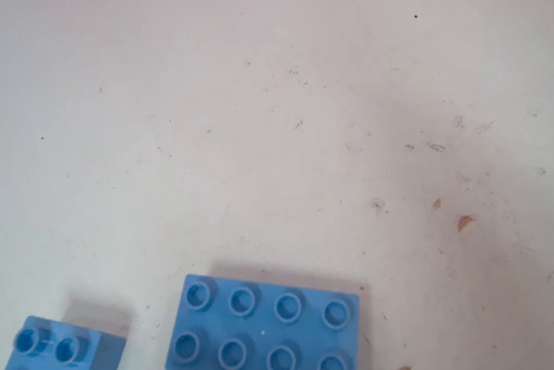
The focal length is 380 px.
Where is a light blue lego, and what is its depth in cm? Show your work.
Location: (266, 336)
Opposite edges: (174, 326), (357, 349)
Size in the image = √((357 - 174)² + (349 - 326)²) = 184 px
Real size ≈ 6.2 cm
Distance = focal length · real size / size in the image = 380 · 6.2 / 184 = 12.8 cm
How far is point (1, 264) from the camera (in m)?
0.172
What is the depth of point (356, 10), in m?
0.212
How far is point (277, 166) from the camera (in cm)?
17.6
